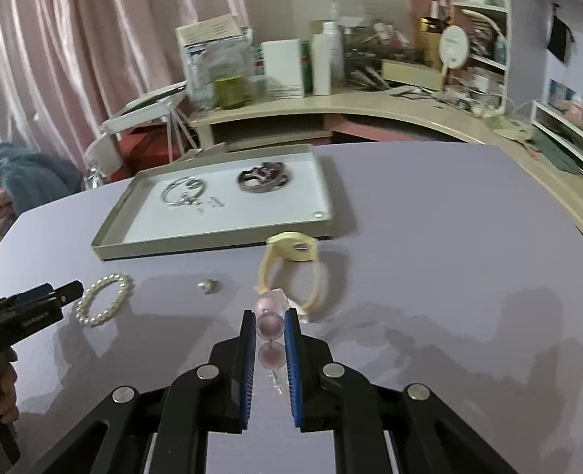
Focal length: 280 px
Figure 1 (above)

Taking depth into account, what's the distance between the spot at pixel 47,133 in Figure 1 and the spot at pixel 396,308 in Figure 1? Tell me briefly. Looks like 1.441 meters.
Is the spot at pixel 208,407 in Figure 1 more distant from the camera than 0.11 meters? No
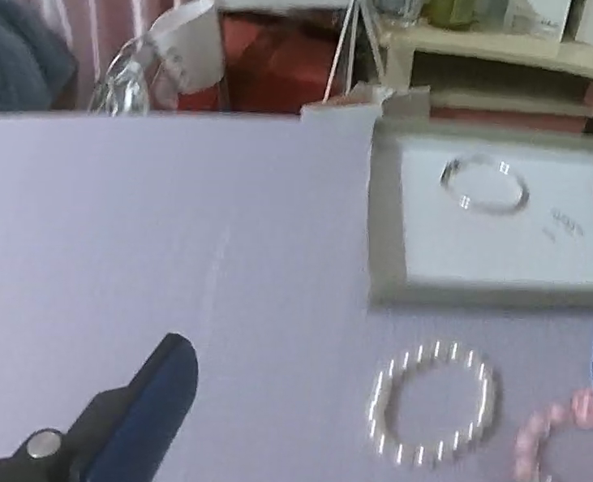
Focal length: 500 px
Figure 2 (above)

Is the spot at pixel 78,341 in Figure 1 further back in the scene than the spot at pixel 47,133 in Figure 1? No
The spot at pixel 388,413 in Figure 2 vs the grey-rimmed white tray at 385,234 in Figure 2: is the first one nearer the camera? Yes
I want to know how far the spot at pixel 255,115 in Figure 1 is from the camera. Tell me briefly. Roughly 0.694 meters.
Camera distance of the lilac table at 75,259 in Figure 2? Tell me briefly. 0.326 meters from the camera.
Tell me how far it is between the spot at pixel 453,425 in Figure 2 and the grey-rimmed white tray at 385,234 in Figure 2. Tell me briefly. ~0.144 meters
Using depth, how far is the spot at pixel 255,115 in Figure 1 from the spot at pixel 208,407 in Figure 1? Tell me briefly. Approximately 0.737 meters.
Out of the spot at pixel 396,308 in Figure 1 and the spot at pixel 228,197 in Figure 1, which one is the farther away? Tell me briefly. The spot at pixel 228,197 in Figure 1, I'd say.
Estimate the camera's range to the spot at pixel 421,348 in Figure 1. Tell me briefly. It's about 0.195 meters away.
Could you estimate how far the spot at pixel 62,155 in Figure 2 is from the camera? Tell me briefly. Looks like 0.428 meters.
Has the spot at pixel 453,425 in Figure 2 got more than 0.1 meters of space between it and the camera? Yes
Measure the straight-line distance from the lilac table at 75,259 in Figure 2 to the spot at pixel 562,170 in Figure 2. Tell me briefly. 0.398 meters
